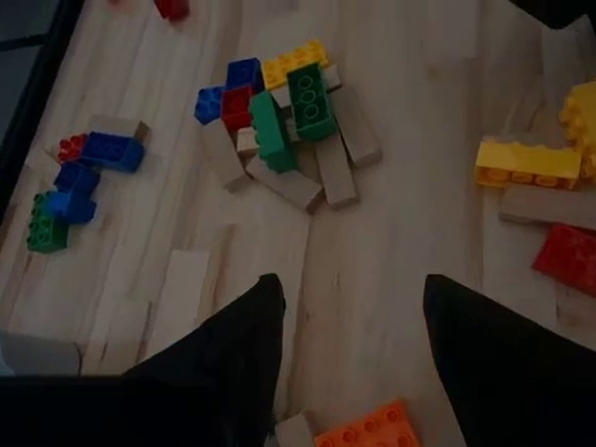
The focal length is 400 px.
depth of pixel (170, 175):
0.420m
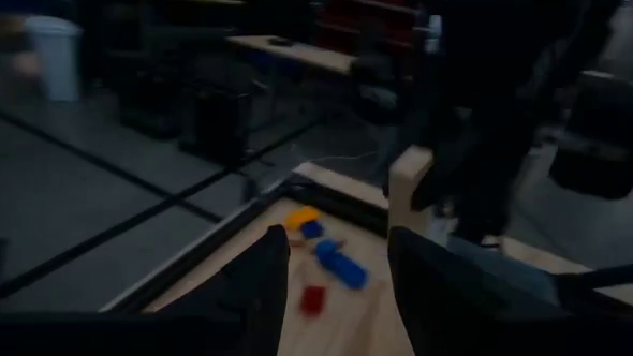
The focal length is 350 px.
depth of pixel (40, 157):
2.236m
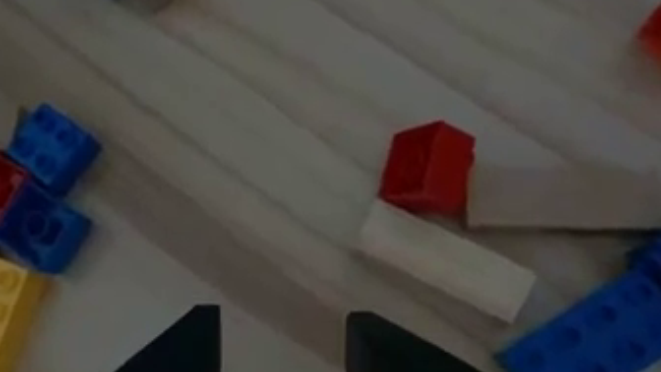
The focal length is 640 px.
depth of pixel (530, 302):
0.286m
